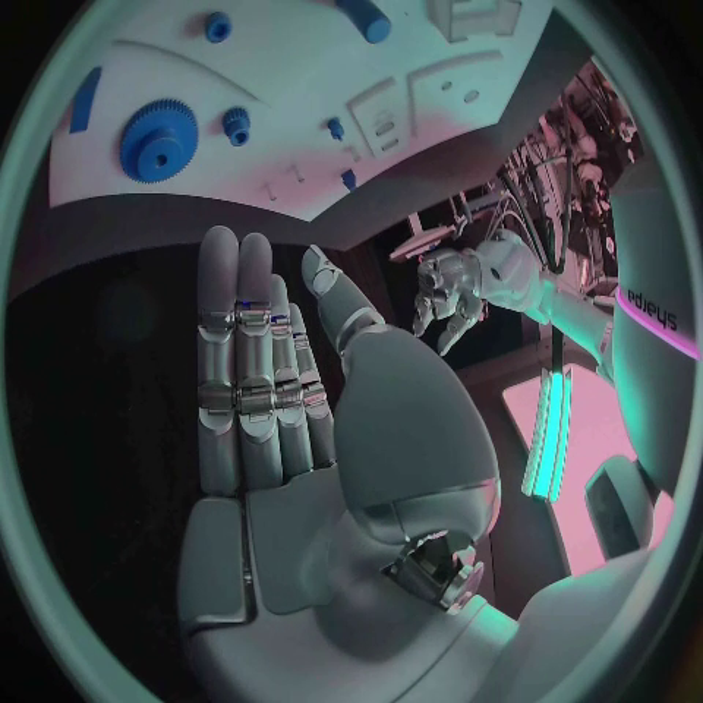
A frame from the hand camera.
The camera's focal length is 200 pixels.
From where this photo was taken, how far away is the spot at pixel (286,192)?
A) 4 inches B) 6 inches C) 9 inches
C)
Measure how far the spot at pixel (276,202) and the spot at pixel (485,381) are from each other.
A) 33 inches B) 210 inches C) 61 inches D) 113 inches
D)
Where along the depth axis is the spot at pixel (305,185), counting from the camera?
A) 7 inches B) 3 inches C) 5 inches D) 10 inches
D)
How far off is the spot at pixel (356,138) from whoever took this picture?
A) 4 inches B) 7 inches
B)
